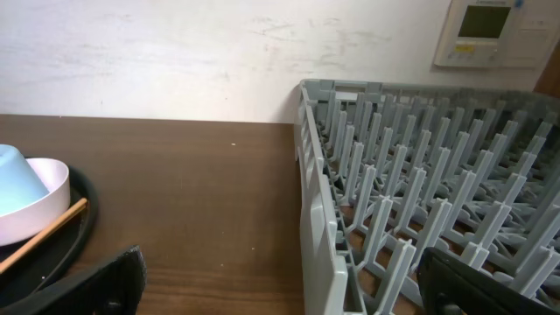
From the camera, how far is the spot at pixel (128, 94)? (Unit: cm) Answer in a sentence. Looking through the camera, the spot at pixel (128, 94) is about 59.0 cm away.
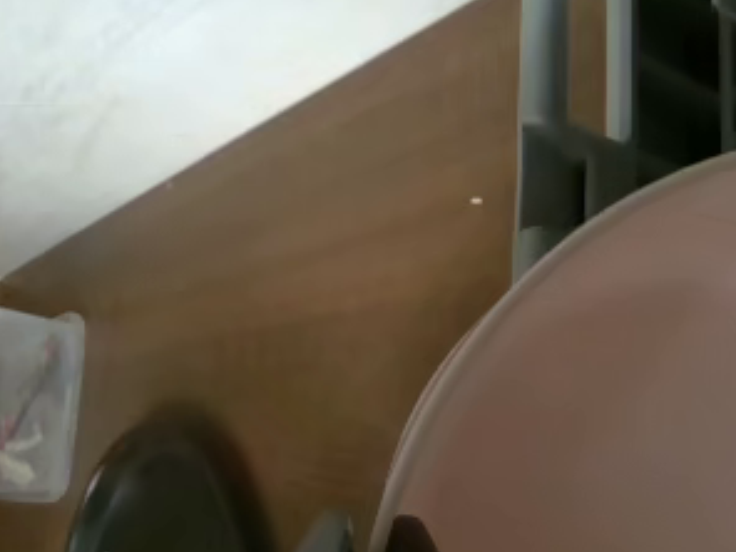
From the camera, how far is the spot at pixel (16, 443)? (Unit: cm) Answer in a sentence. Looking through the camera, the spot at pixel (16, 443) is about 79.3 cm away.
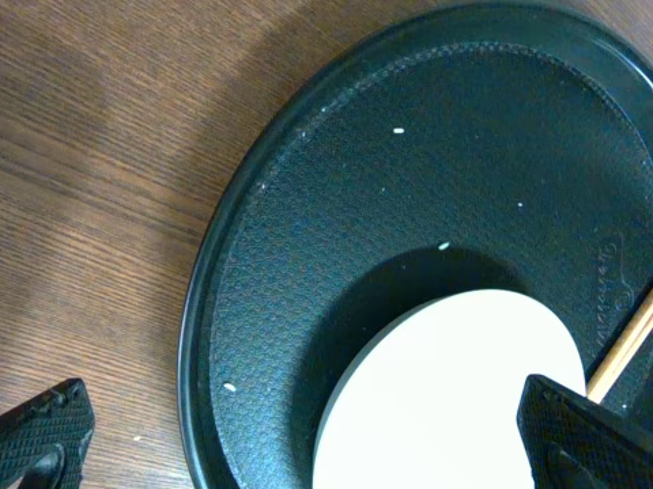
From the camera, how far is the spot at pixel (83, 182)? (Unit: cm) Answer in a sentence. Looking through the camera, the spot at pixel (83, 182) is about 18.2 cm away.
